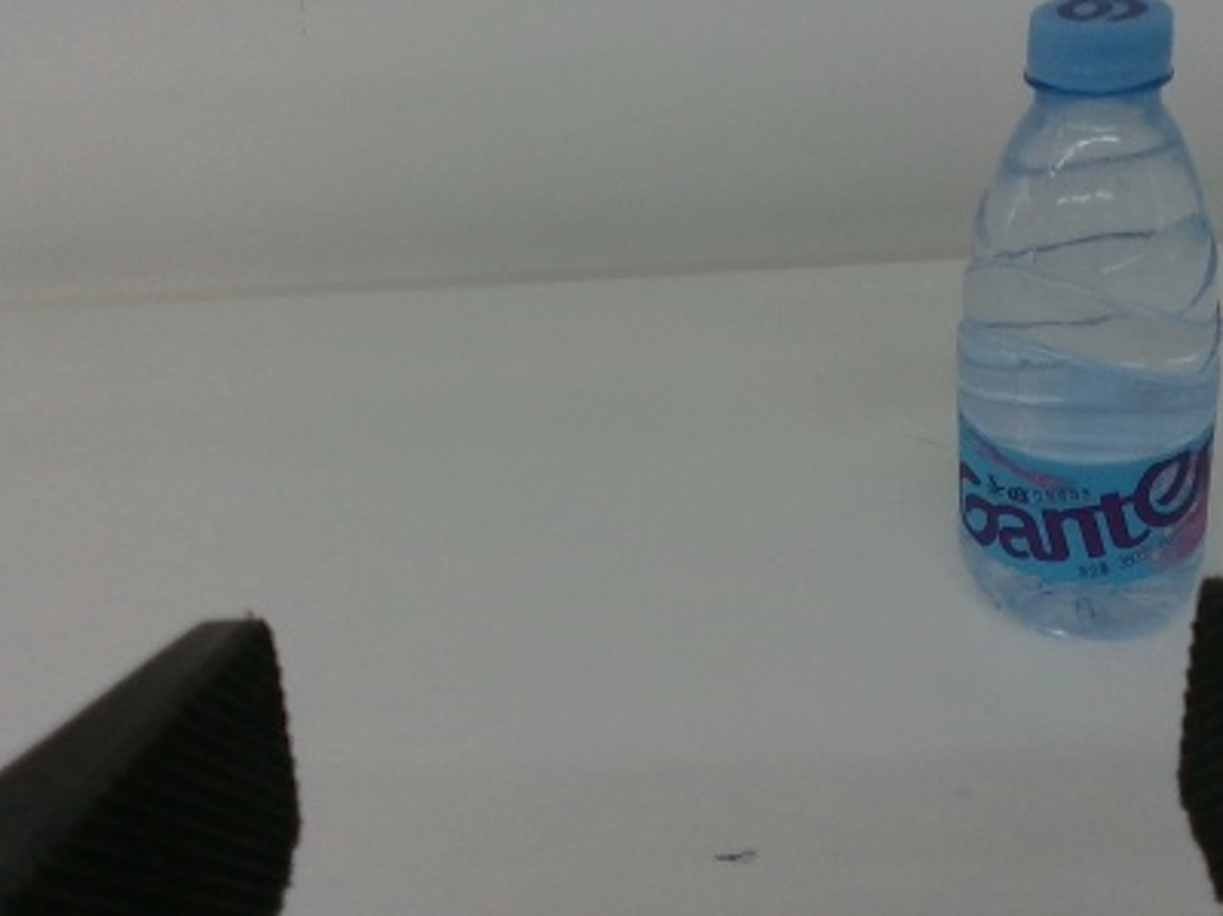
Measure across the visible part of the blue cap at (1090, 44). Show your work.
Physical span ≈ 3.0 cm
Edge pixels: (1028, 44), (1169, 44)
Apparent span = 1169 - 1028 = 141 px
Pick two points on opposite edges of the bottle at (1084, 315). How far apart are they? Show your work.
Physical span ≈ 6.0 cm
Edge pixels: (963, 315), (1218, 315)
Apparent span = 1218 - 963 = 255 px
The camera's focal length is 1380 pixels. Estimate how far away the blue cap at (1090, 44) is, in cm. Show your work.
Depth = focal length * physical span / apparent span = 1380 * 3.0 / 141 = 29.4 cm
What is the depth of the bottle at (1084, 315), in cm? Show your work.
Depth = focal length * physical span / apparent span = 1380 * 6.0 / 255 = 32.5 cm
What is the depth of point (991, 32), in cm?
61.1
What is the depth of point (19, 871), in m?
0.080
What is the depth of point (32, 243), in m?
0.673
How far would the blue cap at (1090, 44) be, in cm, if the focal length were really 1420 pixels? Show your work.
Depth = focal length * physical span / apparent span = 1420 * 3.0 / 141 = 30.2 cm
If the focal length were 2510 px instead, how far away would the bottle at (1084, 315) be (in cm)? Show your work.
Depth = focal length * physical span / apparent span = 2510 * 6.0 / 255 = 59.1 cm
